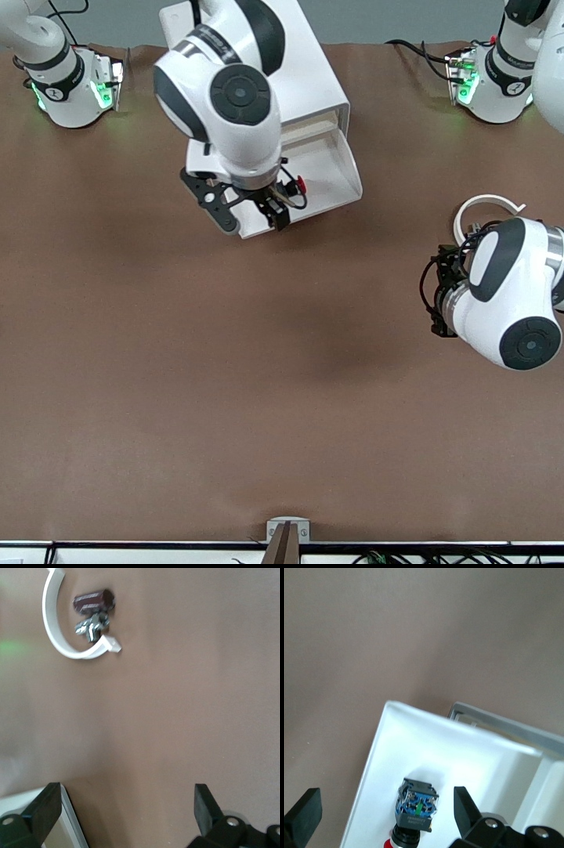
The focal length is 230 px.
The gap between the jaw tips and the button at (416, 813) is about 7.5 cm.
